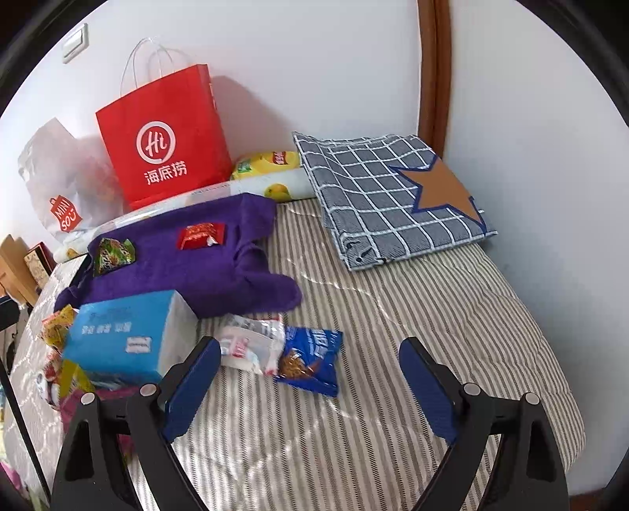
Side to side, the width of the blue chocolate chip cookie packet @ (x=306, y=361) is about 4.4 centimetres.
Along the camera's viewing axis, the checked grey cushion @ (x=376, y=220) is 29.5 centimetres out.
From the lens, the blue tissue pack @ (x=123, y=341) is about 15.3 centimetres away.
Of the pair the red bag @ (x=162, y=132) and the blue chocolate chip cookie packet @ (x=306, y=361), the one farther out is the red bag.
